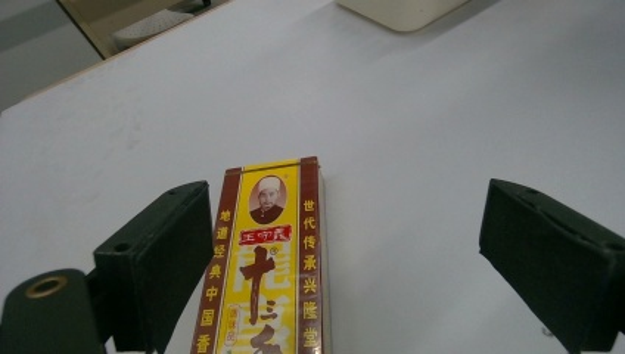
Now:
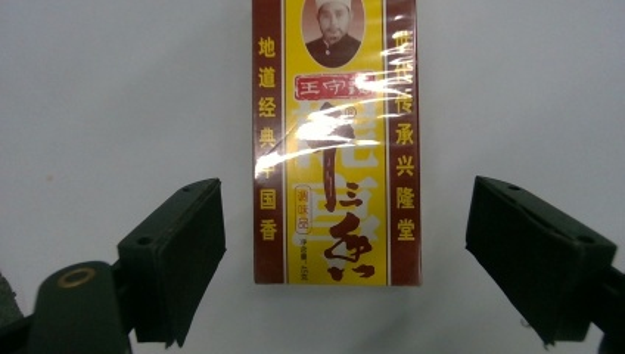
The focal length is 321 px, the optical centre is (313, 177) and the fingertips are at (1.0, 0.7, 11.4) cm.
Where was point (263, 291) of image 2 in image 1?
out of view
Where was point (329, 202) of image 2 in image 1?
[252, 317]
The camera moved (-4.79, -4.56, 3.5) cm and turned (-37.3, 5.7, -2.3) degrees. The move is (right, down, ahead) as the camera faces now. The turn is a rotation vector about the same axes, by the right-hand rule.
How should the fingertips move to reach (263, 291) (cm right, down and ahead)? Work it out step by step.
Same point in image 1: out of view, so can't triangulate
Depth by eye: about 13.8 cm
Right of the camera = (x - centre x) * depth / focal length = (263 - 313) * 13.8 / 321 = -2.1 cm
Down from the camera = (y - centre y) * depth / focal length = (291 - 177) * 13.8 / 321 = 4.9 cm
From the fingertips = (right, down, depth) - fingertips = (-2.1, 4.9, 13.8) - (1.0, 0.7, 11.4) = (-3.1, 4.2, 2.4) cm
Between the fingers? no
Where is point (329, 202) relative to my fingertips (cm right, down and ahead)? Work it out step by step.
Same point in image 1: (252, 317)
Lens distortion: small
Without the rotation = (252, 317) rotated by (37.3, -5.7, 2.3) degrees = (220, 96)
Parallax in x = 220 - 329 = -109 px
Pixels from centre = 220 - 313 = -93 px
Depth = (focal length * move right - pixels from centre * move ahead) / parallax = (321 * (-4.79) - (-93) * 3.5) / (-109) = (-1537.59 - (-325.5)) / (-109) = -1212.09 / (-109) = 11.1 cm
Right of the camera = (x - centre x) * depth / focal length = (329 - 313) * 11.1 / 321 = 0.6 cm
Down from the camera = (y - centre y) * depth / focal length = (202 - 177) * 11.1 / 321 = 0.9 cm
From the fingertips = (right, down, depth) - fingertips = (0.6, 0.9, 11.1) - (1.0, 0.7, 11.4) = (-0.4, 0.2, -0.3) cm
Between the fingers? yes
